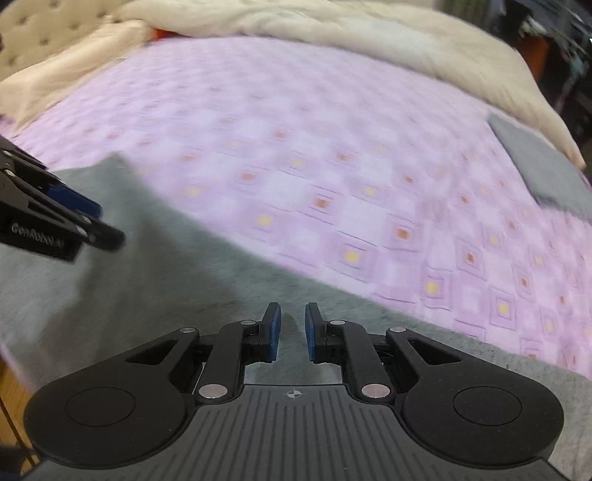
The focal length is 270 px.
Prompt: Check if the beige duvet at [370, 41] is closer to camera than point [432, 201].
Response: Nope.

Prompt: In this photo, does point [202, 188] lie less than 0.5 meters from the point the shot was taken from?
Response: Yep.

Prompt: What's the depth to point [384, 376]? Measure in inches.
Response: 2.5 inches.

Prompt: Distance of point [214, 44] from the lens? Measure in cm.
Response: 64.6 centimeters.

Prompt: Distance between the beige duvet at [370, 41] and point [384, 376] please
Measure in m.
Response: 0.812 meters.

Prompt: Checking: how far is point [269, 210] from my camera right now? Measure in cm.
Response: 27.4 centimeters.

